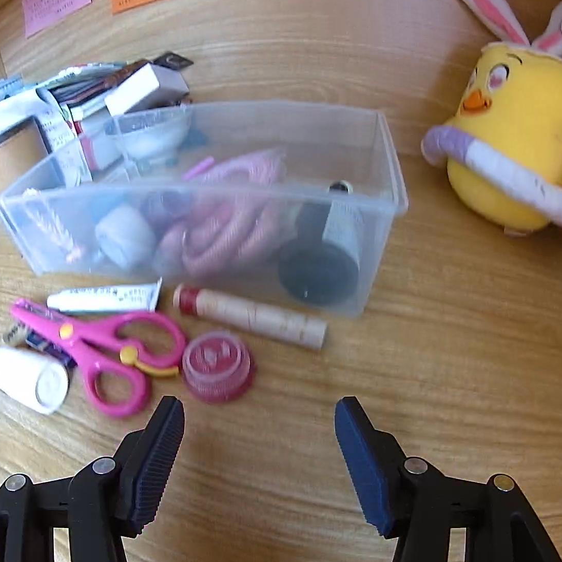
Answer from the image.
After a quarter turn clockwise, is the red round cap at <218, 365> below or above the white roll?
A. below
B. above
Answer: A
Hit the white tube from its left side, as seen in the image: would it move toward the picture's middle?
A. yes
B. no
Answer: A
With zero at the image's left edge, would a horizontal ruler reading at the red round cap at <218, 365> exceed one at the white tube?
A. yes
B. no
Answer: A
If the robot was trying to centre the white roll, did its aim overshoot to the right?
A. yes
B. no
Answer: A
